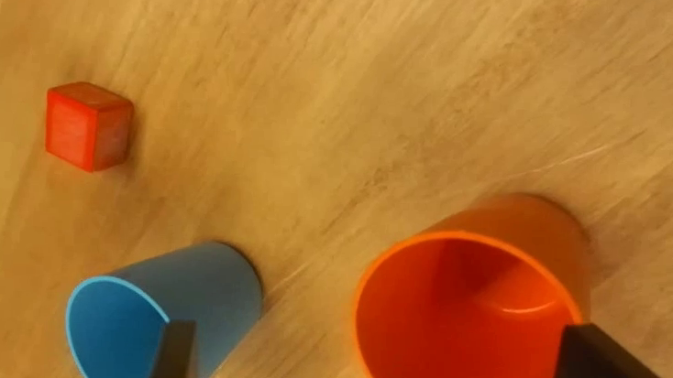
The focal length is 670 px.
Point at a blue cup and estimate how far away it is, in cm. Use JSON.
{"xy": [223, 294], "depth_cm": 33.1}
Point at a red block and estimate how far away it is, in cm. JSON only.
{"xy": [88, 126], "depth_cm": 35.3}
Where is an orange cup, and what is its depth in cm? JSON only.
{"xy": [457, 340], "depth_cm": 27.6}
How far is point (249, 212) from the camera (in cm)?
35.2
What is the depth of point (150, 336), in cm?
36.0
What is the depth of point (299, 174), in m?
0.327
